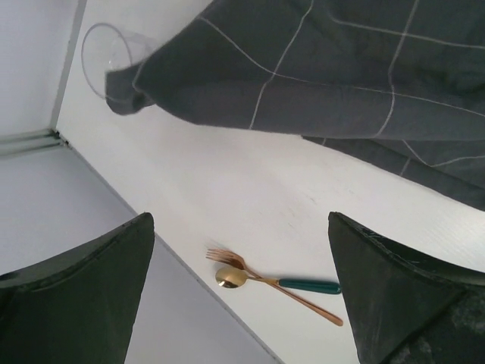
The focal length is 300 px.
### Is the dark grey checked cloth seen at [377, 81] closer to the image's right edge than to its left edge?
Yes

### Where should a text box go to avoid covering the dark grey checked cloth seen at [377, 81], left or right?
Left

